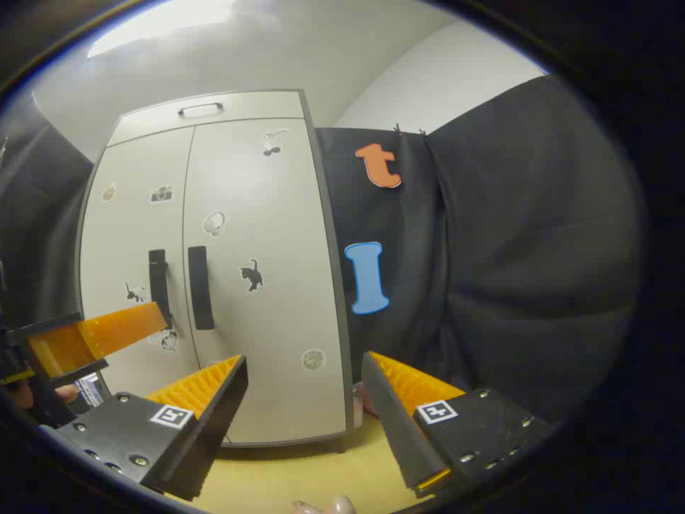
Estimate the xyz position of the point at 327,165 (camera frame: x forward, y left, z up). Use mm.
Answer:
(973, 56, 471)

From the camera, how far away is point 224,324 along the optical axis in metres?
0.349

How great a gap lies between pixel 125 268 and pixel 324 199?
42.8cm

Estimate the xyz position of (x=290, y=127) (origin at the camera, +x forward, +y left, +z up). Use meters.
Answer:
(0.435, 0.103, 0.336)

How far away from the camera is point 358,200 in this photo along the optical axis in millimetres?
978

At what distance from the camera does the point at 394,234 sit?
99.4 cm

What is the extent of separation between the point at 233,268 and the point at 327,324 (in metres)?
0.206

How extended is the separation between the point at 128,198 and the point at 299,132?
16.20 inches

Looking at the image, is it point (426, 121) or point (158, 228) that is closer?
point (158, 228)

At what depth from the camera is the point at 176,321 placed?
1.062ft

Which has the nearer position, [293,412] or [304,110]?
[293,412]

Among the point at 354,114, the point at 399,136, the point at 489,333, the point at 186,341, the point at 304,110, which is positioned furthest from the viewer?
the point at 354,114

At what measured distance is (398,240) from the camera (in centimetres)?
99.4

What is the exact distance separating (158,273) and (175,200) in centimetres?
16.9

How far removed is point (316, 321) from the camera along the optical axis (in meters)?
0.397

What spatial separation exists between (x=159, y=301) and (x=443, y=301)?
1082mm

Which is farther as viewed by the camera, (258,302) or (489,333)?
(489,333)

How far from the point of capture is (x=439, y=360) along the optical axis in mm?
981

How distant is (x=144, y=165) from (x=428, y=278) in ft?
3.655

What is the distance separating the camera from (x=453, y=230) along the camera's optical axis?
999 millimetres

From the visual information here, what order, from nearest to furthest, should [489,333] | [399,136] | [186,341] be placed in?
[186,341]
[489,333]
[399,136]

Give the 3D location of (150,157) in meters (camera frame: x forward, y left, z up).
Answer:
(0.324, 0.407, 0.260)

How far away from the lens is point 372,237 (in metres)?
0.973
